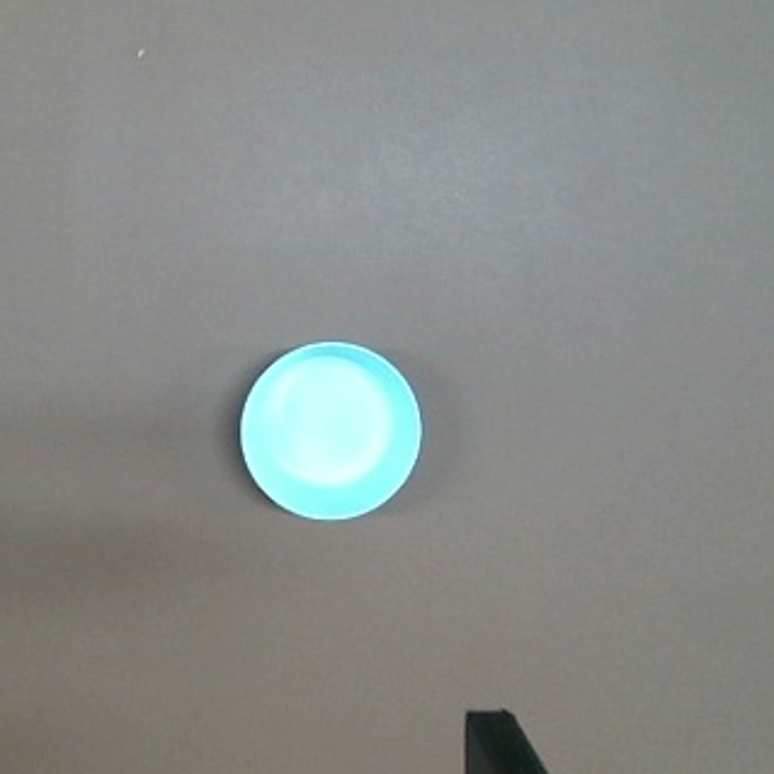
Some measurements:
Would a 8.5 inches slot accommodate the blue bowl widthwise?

Yes.

